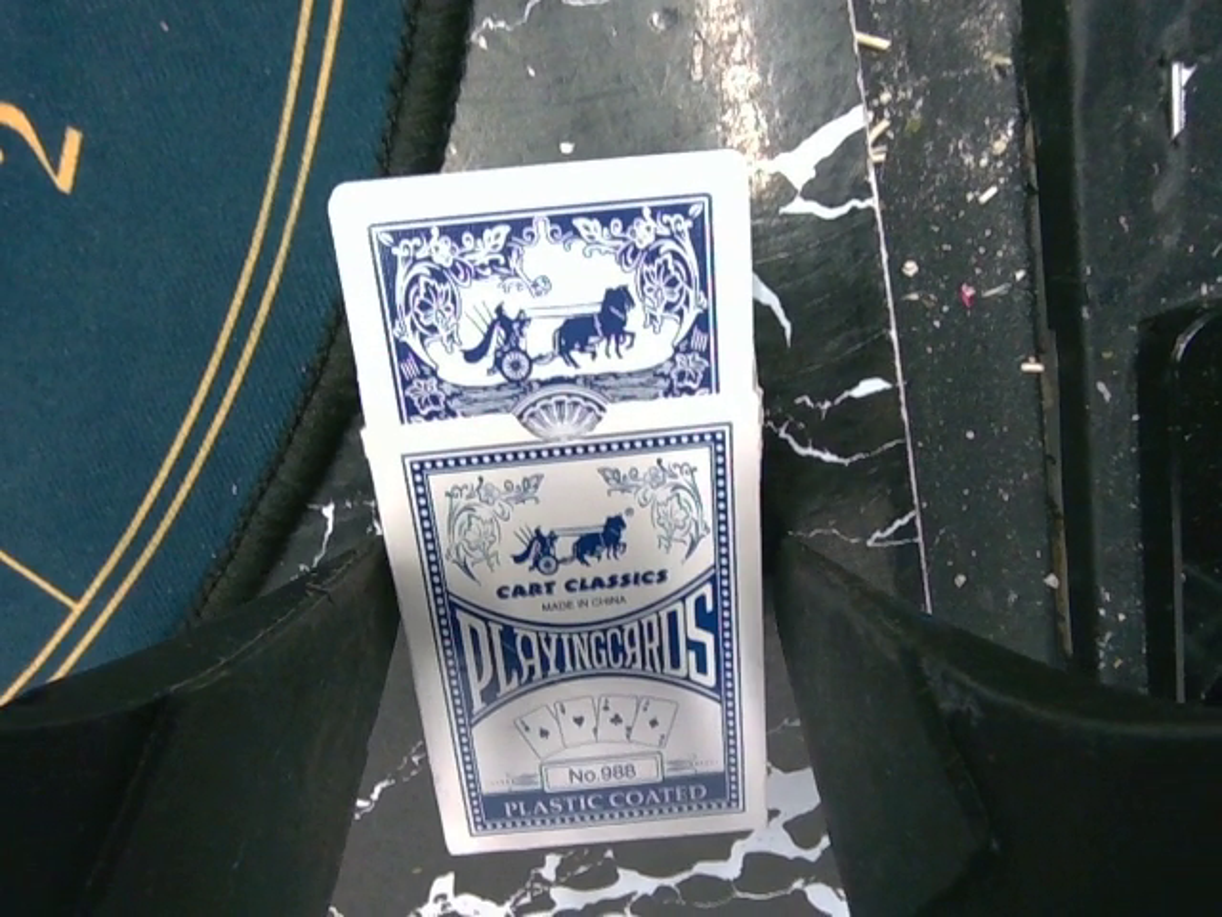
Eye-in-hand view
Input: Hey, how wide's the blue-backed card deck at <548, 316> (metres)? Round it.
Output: I'd estimate 0.06 metres.
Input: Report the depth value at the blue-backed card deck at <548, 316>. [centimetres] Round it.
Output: 12 centimetres or so.
